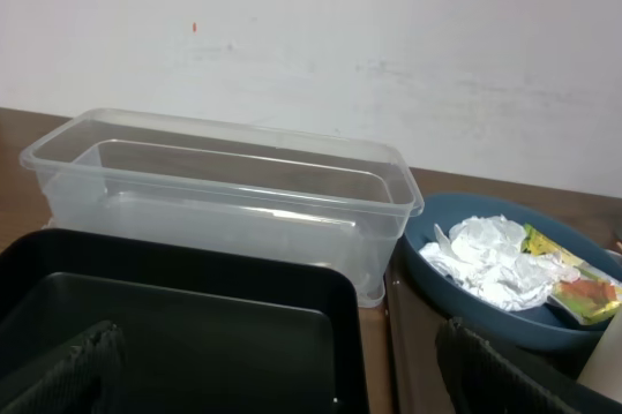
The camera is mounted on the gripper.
What about the tissue, within 60 centimetres of the jaw tips?

yes

Are my finger tips less than 38 centimetres off from the black tray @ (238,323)?

yes

